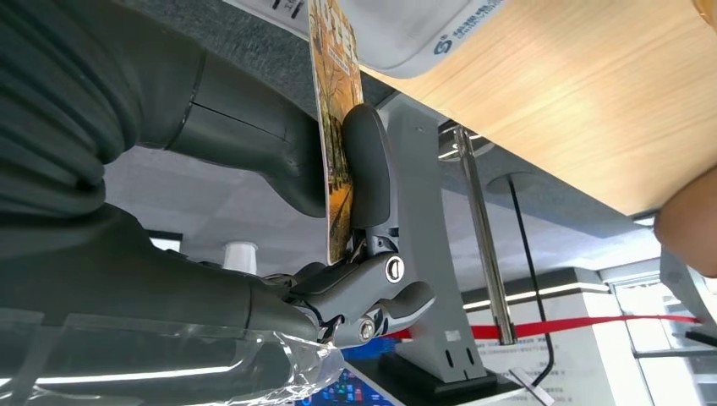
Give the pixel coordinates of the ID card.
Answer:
(336, 144)

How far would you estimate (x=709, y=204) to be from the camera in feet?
1.393

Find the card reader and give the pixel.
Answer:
(405,34)

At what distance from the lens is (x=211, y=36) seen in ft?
3.794

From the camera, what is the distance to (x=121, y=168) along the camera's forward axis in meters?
1.857

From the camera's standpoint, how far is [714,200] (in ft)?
1.371
